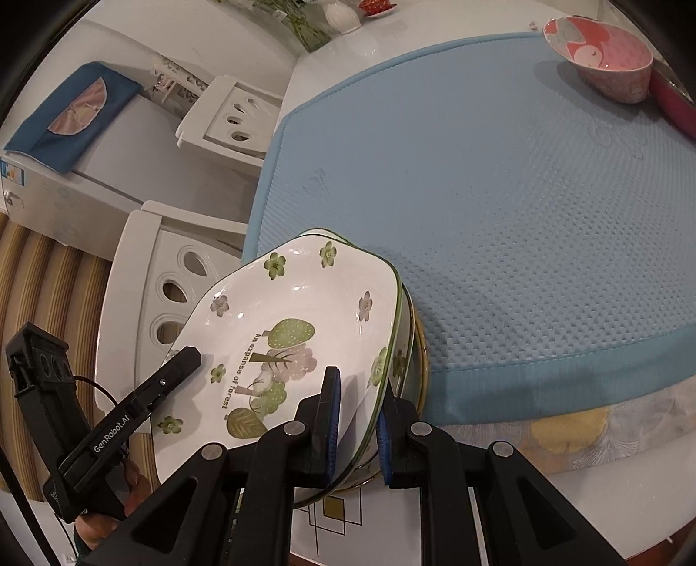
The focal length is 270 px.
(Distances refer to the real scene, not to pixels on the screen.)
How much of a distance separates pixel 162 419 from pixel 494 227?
280 millimetres

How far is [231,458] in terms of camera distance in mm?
66

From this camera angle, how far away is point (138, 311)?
29.4 centimetres

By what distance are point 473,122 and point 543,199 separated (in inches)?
4.51

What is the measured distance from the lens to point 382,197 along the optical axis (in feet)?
0.775

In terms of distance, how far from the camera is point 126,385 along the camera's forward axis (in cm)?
25.4

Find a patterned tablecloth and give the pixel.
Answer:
(566, 431)

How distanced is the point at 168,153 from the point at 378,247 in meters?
1.018

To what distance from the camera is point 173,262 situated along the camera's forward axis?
354 mm

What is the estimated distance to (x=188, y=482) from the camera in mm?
50

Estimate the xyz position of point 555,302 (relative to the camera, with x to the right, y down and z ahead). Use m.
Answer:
(0.136, -0.003, 0.140)

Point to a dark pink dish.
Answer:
[672, 107]

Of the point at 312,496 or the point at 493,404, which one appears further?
the point at 493,404

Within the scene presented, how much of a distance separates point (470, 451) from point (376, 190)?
0.769 feet

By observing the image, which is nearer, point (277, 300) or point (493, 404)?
point (493, 404)

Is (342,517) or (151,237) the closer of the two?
(342,517)

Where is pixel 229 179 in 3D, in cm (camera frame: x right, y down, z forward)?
(-51.8, -55.4, 98.5)

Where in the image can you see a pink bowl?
(605, 57)

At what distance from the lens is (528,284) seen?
153mm

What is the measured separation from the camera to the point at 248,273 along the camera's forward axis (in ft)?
0.673
